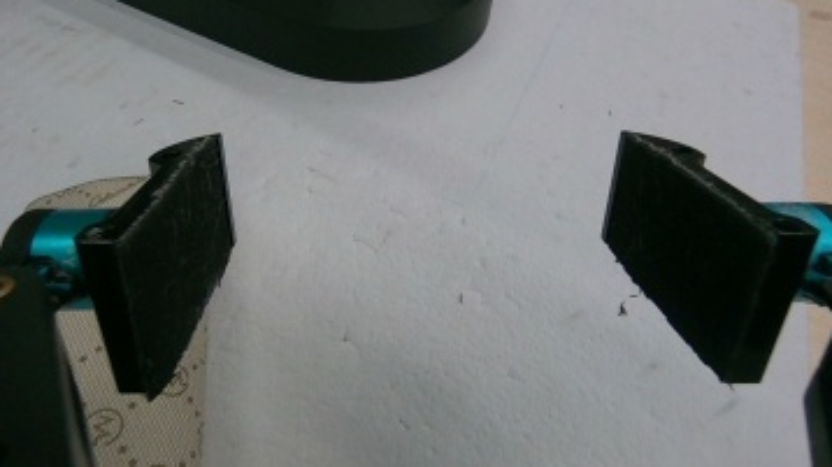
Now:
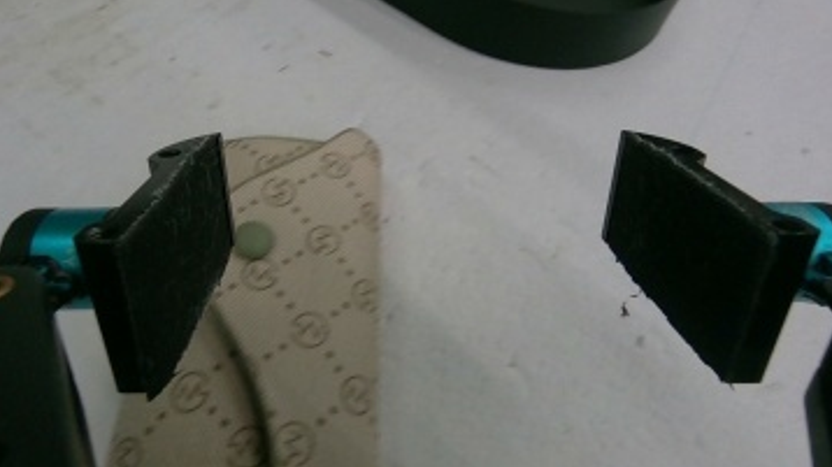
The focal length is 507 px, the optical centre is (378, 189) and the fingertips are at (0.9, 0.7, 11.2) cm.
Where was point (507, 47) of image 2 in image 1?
[345, 69]
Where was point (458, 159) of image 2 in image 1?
[298, 172]
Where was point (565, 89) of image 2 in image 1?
[398, 96]
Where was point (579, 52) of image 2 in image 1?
[410, 61]
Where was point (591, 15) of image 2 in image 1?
[415, 27]
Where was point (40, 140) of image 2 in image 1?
out of view
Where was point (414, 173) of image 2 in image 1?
[258, 190]
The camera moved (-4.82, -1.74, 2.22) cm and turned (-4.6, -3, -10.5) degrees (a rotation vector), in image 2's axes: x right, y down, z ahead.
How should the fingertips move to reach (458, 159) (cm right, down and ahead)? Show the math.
In image 1: (298, 172)
Lens distortion: small
Corrected for the turn = (298, 172) rotated by (4.6, 3, 10.5) degrees = (333, 120)
Parallax in x = 333 - 458 = -125 px
Pixels from centre = 333 - 378 = -45 px
Depth = (focal length * move right - pixels from centre * move ahead) / parallax = (507 * (-4.82) - (-45) * 2.22) / (-125) = (-2443.74 - (-99.9)) / (-125) = -2343.84 / (-125) = 18.8 cm
Right of the camera = (x - centre x) * depth / focal length = (458 - 378) * 18.8 / 507 = 3.0 cm
Down from the camera = (y - centre y) * depth / focal length = (159 - 189) * 18.8 / 507 = -1.1 cm
Offset = (right, down, depth) - fingertips = (3.0, -1.1, 18.8) - (0.9, 0.7, 11.2) = (2.1, -1.8, 7.6) cm
Between the fingers? no
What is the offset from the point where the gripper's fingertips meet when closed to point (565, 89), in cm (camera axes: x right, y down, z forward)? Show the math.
In image 1: (398, 96)
Lens distortion: small
Corrected for the turn = (398, 96) rotated by (4.6, 3, 10.5) degrees = (446, 61)
Parallax in x = 446 - 565 = -119 px
Pixels from centre = 446 - 378 = 68 px
Depth = (focal length * move right - pixels from centre * move ahead) / parallax = (507 * (-4.82) - 68 * 2.22) / (-119) = (-2443.74 - 150.96) / (-119) = -2594.7 / (-119) = 21.8 cm
Right of the camera = (x - centre x) * depth / focal length = (565 - 378) * 21.8 / 507 = 8.0 cm
Down from the camera = (y - centre y) * depth / focal length = (89 - 189) * 21.8 / 507 = -4.3 cm
Offset = (right, down, depth) - fingertips = (8.0, -4.3, 21.8) - (0.9, 0.7, 11.2) = (7.1, -5.0, 10.6) cm
Between the fingers? no
